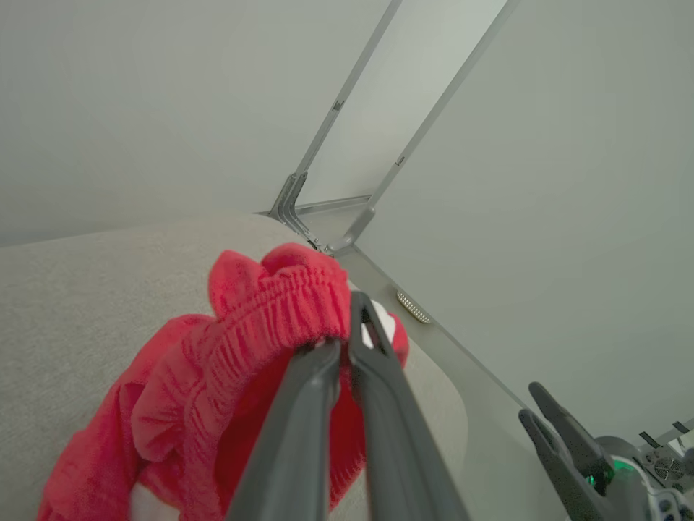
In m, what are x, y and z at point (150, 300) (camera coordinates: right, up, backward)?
(-0.224, -0.046, -0.401)

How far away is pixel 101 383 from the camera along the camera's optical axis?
0.30 meters

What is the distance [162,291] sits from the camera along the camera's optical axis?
1.397 feet

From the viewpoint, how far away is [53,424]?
25.8cm

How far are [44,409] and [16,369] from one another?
45mm

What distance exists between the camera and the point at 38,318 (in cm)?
31.7

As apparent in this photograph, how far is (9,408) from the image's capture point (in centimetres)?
25.0

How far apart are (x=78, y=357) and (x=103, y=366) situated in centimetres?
2.2

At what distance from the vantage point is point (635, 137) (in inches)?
24.30

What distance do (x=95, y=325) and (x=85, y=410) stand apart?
93 millimetres

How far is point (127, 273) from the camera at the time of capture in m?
0.40

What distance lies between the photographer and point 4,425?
240 mm

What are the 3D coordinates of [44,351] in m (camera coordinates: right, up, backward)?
(-0.263, -0.079, -0.299)

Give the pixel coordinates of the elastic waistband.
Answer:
(264, 318)
